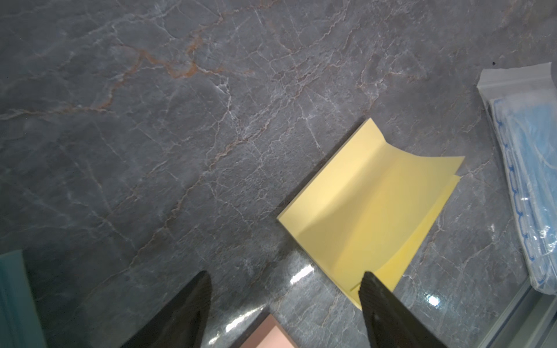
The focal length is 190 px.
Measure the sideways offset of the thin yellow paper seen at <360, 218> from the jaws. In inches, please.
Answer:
right by 2.0 in
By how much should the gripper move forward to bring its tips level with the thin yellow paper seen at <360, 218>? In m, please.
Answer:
~0.041 m
